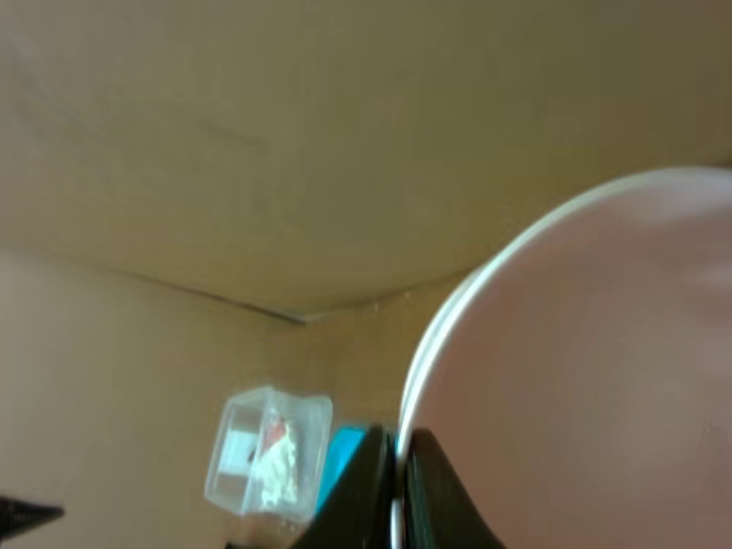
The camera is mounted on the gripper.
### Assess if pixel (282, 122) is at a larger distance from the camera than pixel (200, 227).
nope

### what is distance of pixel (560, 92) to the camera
around 26.9 centimeters

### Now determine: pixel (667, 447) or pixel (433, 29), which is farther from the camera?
pixel (433, 29)

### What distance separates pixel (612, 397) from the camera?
around 11.7 centimeters

